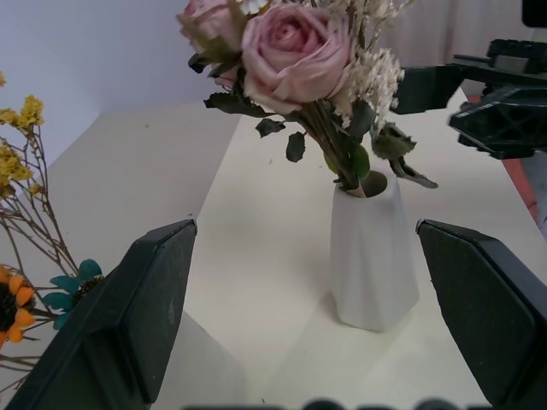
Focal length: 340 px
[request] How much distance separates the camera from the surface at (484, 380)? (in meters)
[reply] 0.073 m
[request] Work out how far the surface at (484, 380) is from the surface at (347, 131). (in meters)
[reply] 0.147 m
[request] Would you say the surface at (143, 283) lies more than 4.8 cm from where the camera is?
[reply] yes
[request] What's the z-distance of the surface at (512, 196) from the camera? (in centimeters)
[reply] 38.0 cm
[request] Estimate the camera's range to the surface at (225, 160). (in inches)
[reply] 22.9 in
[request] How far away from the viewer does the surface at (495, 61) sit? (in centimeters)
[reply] 19.9 cm
